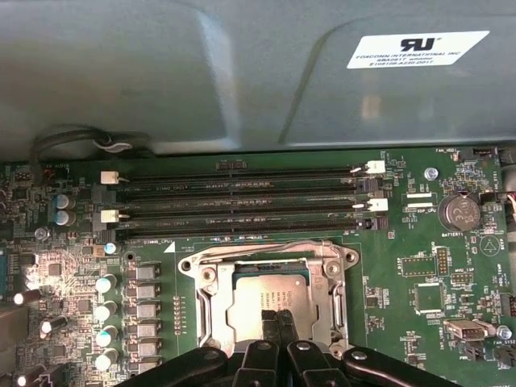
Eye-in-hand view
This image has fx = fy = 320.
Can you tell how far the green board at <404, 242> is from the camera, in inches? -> Its depth is about 7.3 inches.
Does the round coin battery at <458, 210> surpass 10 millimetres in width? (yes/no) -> Yes.
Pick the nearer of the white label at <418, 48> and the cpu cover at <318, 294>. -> The white label, I think.
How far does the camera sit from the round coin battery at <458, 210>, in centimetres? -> I'd estimate 18.2 centimetres.
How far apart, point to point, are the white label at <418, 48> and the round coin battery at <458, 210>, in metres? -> Somewhere around 0.134 metres.
